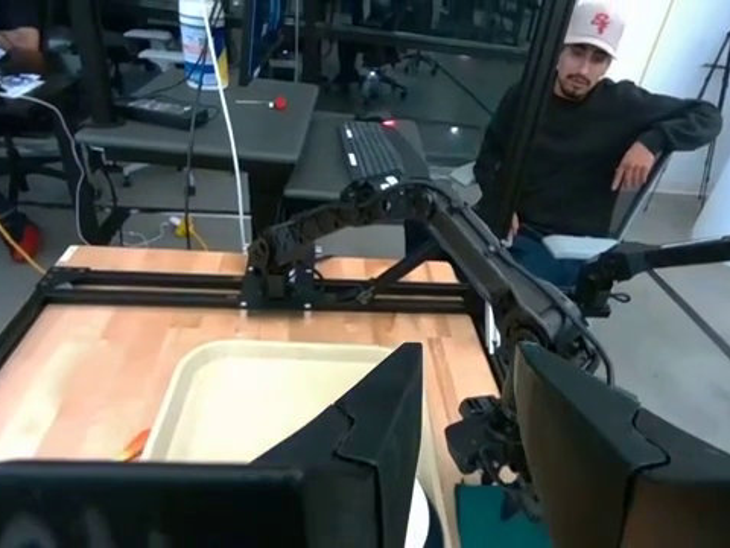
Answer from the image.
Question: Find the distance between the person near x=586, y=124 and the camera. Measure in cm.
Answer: 147.7 cm.

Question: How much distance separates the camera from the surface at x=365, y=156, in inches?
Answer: 51.9 in.

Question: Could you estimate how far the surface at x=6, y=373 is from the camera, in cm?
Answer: 71.7 cm.

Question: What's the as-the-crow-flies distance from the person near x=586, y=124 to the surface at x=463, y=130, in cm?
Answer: 261.1 cm.

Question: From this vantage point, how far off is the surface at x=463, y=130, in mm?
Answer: 3986 mm.

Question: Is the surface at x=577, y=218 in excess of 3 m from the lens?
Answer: Nope.

